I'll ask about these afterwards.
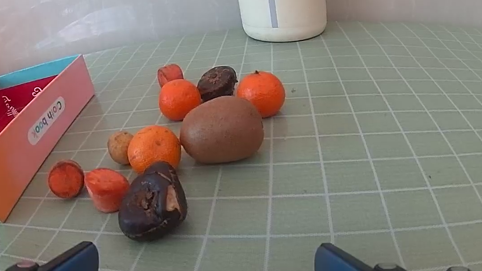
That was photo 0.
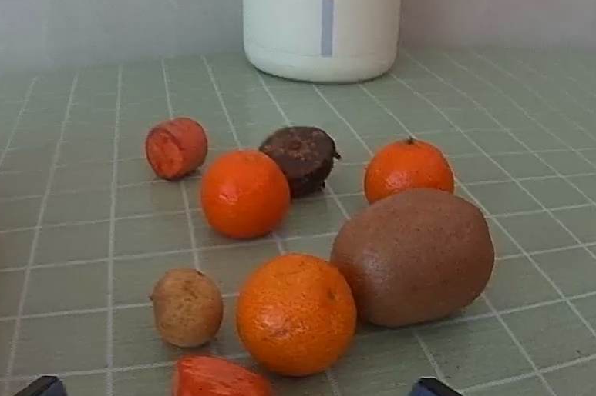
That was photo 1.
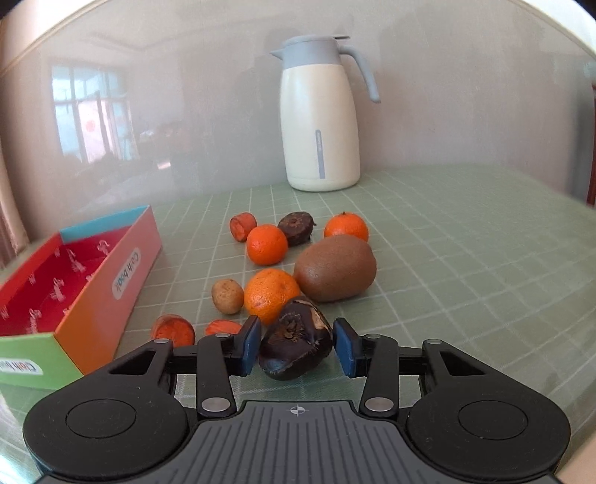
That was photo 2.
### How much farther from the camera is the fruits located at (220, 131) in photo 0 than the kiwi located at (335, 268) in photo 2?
3.5 cm

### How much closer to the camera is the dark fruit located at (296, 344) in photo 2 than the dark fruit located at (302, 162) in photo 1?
14.4 cm

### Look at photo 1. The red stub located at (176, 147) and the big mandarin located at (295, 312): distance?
14.4 cm

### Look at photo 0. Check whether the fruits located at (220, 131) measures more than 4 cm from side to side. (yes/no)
yes

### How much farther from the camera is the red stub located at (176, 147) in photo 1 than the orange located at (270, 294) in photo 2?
11.2 cm

